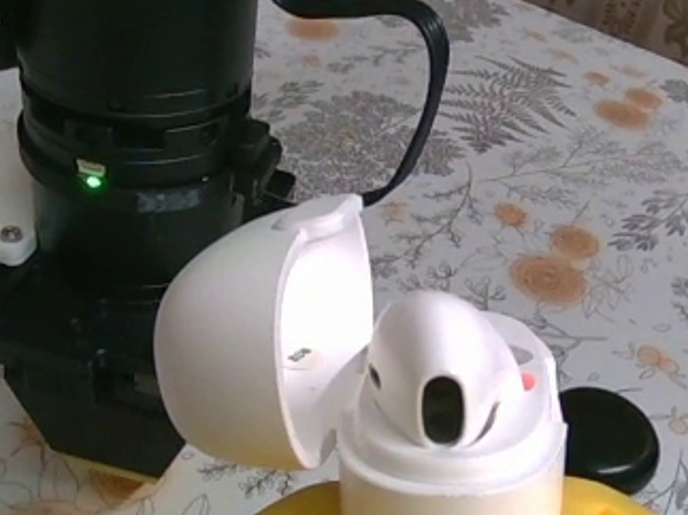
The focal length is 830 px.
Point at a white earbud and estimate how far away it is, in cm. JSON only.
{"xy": [439, 367], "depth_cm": 6.7}
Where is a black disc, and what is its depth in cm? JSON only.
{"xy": [610, 441], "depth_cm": 31.9}
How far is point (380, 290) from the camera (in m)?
0.396
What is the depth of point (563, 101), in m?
0.602
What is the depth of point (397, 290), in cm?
39.8
